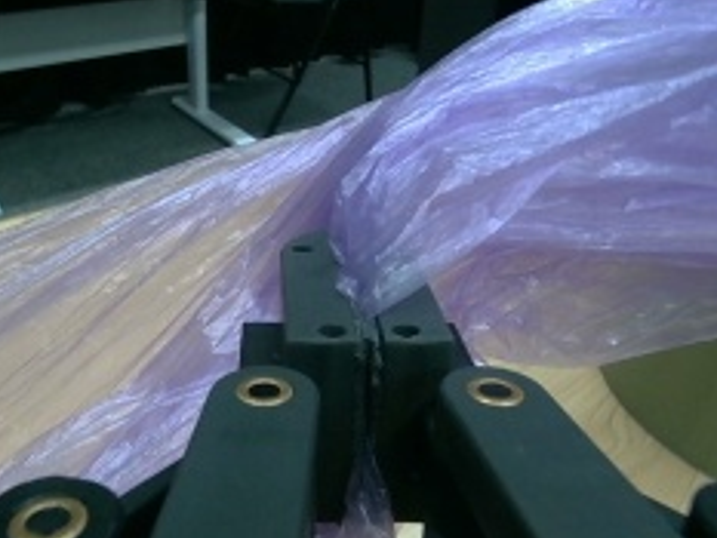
Is pixel (380, 29) at less than 3 metres from the camera? (yes/no)
=> Yes.
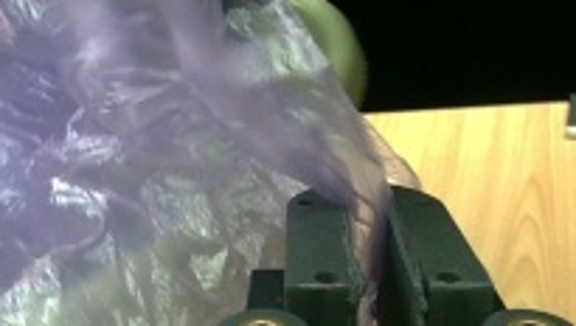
Is pixel (560, 310) at less than 0.2 metres from the camera? (yes/no)
=> No.
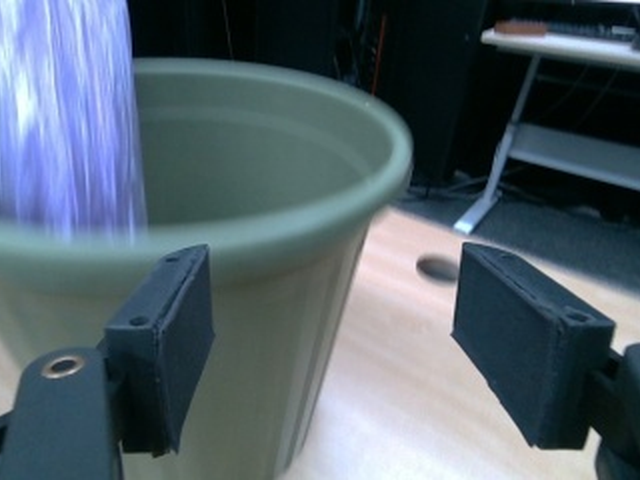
Is pixel (171, 331) at less than 0.04 metres from the camera? (yes/no)
=> No.
